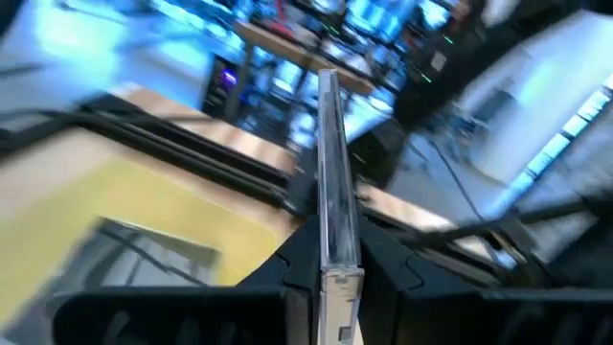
Of the spot at pixel 590,111 and the spot at pixel 288,220, which sits deeper in the scene? spot at pixel 590,111
Under 100 centimeters from the camera, the spot at pixel 115,72? no
How much distance separates the camera from the spot at pixel 296,191 (centimeters)? Just the number. 46.0
how far is the spot at pixel 115,72 from the spot at pixel 158,179 in real life
In centimeters, please. Just the number. 238.0
How far into the scene is the spot at pixel 44,135, counting from the camera (centimeters)? Just the number. 36.4
How do the spot at pixel 158,179 and the spot at pixel 588,89 compare, which is closer to the camera? spot at pixel 158,179
